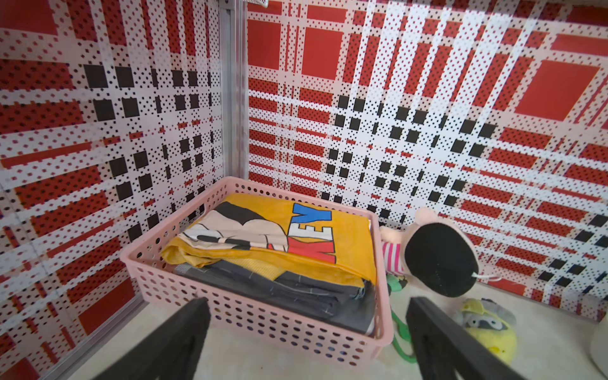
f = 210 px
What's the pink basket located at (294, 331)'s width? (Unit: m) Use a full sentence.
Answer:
From the image, the width of the pink basket located at (294, 331) is estimated at 0.34 m.
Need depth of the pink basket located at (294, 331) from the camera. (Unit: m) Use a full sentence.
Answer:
The pink basket located at (294, 331) sits 0.25 m from the camera.
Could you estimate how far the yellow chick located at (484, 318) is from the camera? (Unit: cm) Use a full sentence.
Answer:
The depth of the yellow chick located at (484, 318) is 31 cm.
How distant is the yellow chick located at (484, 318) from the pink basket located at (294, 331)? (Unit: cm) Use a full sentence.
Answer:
The segment joining the pink basket located at (294, 331) and the yellow chick located at (484, 318) has a length of 28 cm.
